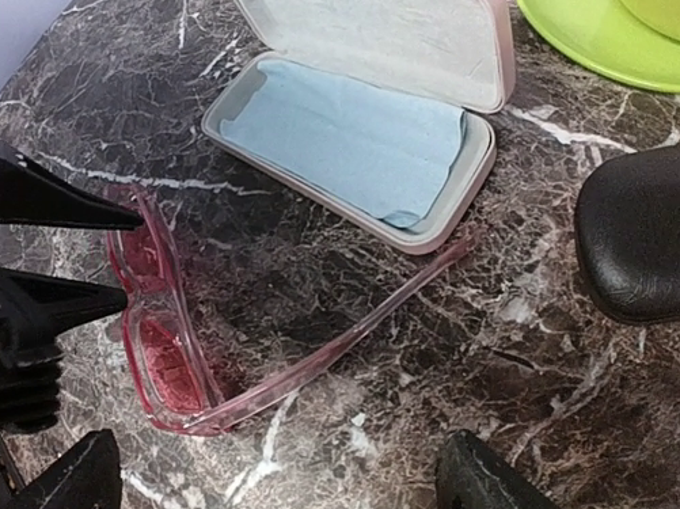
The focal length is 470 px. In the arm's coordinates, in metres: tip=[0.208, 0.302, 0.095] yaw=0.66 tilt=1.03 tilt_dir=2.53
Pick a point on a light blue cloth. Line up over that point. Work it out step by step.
Light blue cloth: pixel (375, 147)
Spot straight below the gripper: (379, 457)
Offset right in the picture: about 0.013 m
Offset up in the picture: about 0.139 m
Picture right, in the arm's axes = (cos(yaw), sin(yaw)) = (cos(0.66), sin(0.66)) = (0.790, 0.613)
Picture up, in the arm's axes = (-sin(yaw), cos(yaw)) = (-0.613, 0.790)
Move = offset right * picture right + offset up * picture up = 0.013 * (0.790, 0.613) + 0.139 * (-0.613, 0.790) = (-0.075, 0.118) m
Goal = tip + move = (0.208, 0.302) + (-0.075, 0.118) = (0.133, 0.420) m
Distance to move = sqrt((-0.075)^2 + 0.118^2) = 0.140 m
Already lined up (within 0.02 m)? 0.140 >= 0.02, so no
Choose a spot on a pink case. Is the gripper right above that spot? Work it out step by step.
Pink case: pixel (407, 25)
Spot straight below the gripper: (379, 457)
Offset right in the picture: about 0.046 m
Offset up in the picture: about 0.172 m
Picture right, in the arm's axes = (cos(yaw), sin(yaw)) = (cos(0.66), sin(0.66)) = (0.790, 0.613)
Picture up, in the arm's axes = (-sin(yaw), cos(yaw)) = (-0.613, 0.790)
Move = offset right * picture right + offset up * picture up = 0.046 * (0.790, 0.613) + 0.172 * (-0.613, 0.790) = (-0.069, 0.164) m
Goal = tip + move = (0.208, 0.302) + (-0.069, 0.164) = (0.139, 0.466) m
Distance to move = sqrt((-0.069)^2 + 0.164^2) = 0.178 m
Lined up (within 0.02 m)? 0.178 >= 0.02, so no
